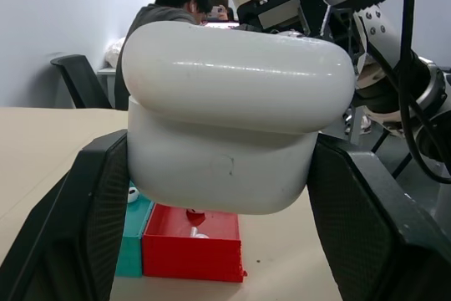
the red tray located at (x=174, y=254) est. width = 0.071 meters
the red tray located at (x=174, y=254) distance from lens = 0.241 meters
